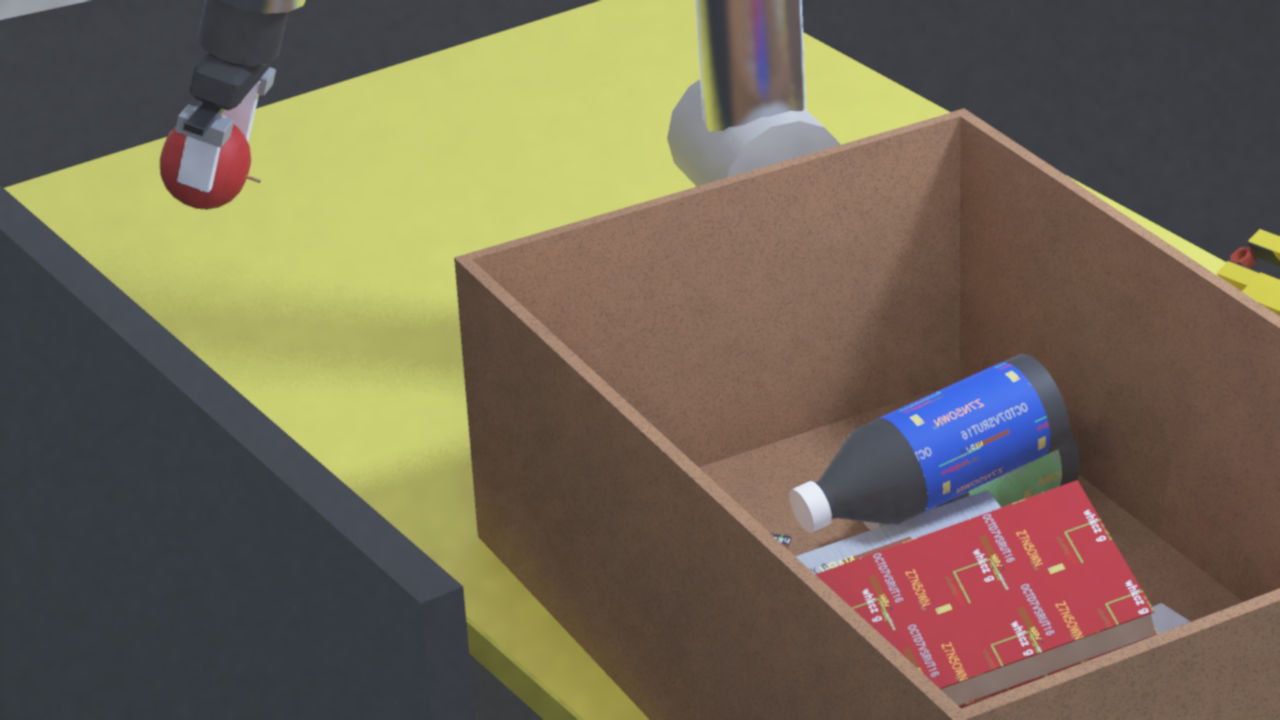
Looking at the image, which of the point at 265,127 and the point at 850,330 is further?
the point at 265,127

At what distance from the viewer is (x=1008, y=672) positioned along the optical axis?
190.1 cm

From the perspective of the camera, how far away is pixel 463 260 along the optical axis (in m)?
2.13

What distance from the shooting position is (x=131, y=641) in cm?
162.7

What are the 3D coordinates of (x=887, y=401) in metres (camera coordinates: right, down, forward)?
(0.180, 0.030, 2.360)

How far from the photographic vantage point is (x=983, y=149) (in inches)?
89.01

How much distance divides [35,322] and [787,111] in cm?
80.6

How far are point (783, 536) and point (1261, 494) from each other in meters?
0.34

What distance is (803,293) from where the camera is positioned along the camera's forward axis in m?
2.28

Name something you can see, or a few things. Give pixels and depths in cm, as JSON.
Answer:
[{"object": "nut", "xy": [1244, 256], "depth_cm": 231.0}, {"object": "book", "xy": [1001, 595], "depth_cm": 194.3}]

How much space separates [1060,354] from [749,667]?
18.25 inches

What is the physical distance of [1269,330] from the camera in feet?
6.60

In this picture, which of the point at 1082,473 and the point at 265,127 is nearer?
the point at 1082,473

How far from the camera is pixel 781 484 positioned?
2.27m

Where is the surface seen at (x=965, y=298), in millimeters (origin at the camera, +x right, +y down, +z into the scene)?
(236, -45, 2343)

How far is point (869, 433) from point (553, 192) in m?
0.69

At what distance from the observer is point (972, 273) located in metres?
2.32

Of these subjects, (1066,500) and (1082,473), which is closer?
(1066,500)
